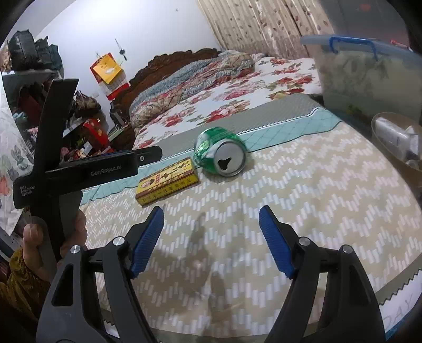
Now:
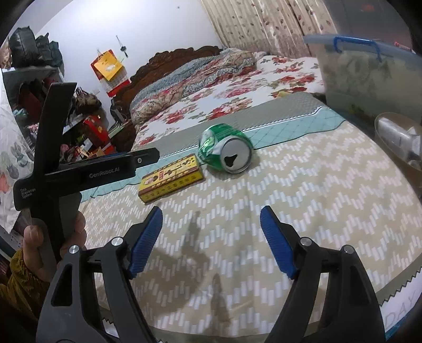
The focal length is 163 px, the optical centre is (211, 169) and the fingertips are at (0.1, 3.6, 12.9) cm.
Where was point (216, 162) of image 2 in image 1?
[210, 166]
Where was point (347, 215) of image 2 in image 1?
[341, 217]
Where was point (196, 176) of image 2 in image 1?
[192, 179]
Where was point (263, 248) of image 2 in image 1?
[255, 250]
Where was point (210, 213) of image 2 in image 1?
[204, 216]
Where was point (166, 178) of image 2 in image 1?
[162, 181]
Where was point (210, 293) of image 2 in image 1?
[203, 293]
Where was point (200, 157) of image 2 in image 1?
[195, 160]
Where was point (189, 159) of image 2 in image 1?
[185, 162]
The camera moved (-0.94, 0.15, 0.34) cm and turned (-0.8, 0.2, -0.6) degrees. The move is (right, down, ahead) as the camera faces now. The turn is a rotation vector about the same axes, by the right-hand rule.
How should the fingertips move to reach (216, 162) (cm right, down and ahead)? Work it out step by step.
In image 1: (210, 166)
Lens distortion: small
Corrected for the turn = (210, 166) rotated by (0.8, -0.2, 0.6) degrees = (209, 164)
Parallax in x = 209 − 216 = -7 px, too small to triangulate
Depth by eye ≈ 24.3 cm
Right of the camera ≈ 0.9 cm
Down from the camera ≈ -1.0 cm
From the fingertips = (right, down, depth) − fingertips = (0.9, -1.0, 24.3) − (0.1, 3.6, 12.9) = (0.8, -4.6, 11.4) cm
Is that point where the fingertips would close? no
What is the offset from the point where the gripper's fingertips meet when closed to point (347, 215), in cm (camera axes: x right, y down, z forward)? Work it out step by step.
In image 1: (341, 217)
Lens distortion: too large to triangulate
Depth by eye ≈ 13.1 cm
Right of the camera ≈ 15.4 cm
Down from the camera ≈ 5.2 cm
From the fingertips = (right, down, depth) − fingertips = (15.4, 5.2, 13.1) − (0.1, 3.6, 12.9) = (15.3, 1.6, 0.2) cm
Is that point where the fingertips would close? no
